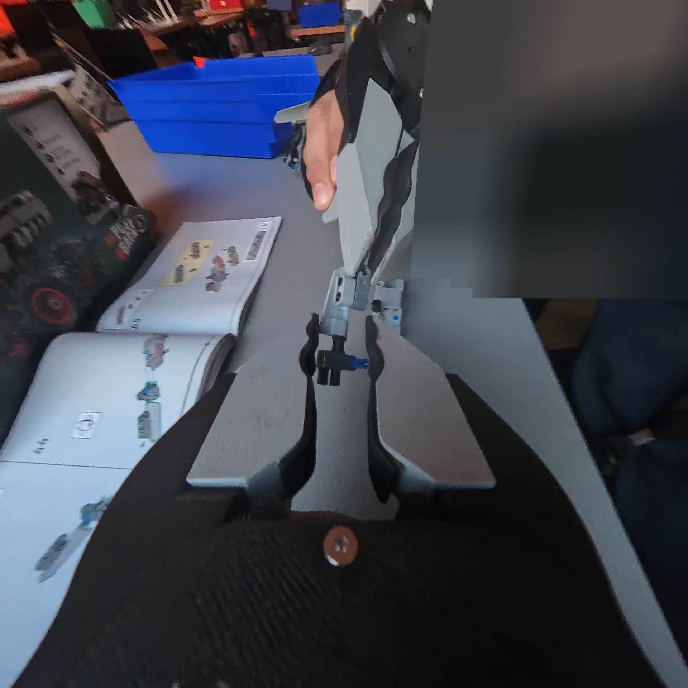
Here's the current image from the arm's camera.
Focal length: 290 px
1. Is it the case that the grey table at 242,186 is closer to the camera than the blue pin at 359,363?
No
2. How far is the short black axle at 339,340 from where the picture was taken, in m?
About 0.140 metres
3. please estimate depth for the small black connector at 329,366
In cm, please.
About 13.6 centimetres
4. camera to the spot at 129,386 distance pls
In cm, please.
About 19.2 centimetres
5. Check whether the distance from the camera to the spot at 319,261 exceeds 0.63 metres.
No
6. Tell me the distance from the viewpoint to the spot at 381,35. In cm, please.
About 15.1 centimetres
